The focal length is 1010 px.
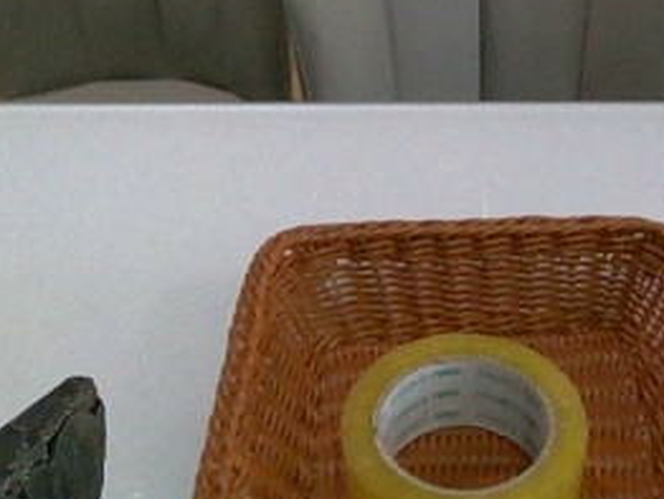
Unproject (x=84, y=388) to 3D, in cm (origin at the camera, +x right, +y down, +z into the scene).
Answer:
(-2.3, 1.3, 10.0)

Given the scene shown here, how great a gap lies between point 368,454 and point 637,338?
0.630ft

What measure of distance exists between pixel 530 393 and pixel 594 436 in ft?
0.192

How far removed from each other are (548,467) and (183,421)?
0.212m

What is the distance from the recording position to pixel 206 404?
0.567 metres

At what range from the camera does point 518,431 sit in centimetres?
50.0

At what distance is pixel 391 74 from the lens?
1.113 m

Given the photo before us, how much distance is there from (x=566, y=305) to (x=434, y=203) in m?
0.165

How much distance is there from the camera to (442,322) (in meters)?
0.581

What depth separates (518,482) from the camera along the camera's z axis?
430 mm

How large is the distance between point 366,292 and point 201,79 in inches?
36.42

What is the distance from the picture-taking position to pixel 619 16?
1015mm

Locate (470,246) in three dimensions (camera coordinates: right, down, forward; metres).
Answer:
(0.078, -0.002, 0.565)

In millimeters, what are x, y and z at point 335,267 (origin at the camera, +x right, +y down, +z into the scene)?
(3, 9, 574)

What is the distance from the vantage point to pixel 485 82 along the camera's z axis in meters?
1.117

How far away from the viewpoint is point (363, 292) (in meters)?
0.580

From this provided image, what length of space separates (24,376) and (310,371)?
0.558 feet

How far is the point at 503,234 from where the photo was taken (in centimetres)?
56.0
